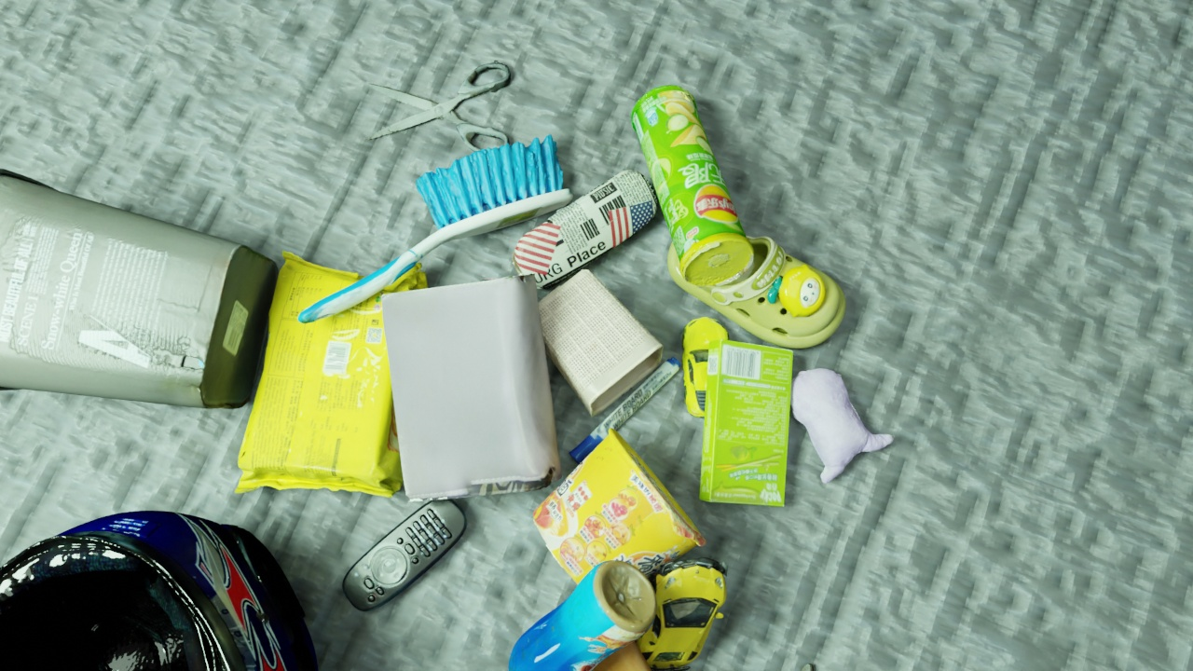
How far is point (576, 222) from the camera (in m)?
0.837
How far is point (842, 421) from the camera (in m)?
0.833
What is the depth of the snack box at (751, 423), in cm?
83.7
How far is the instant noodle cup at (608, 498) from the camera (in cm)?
78.9
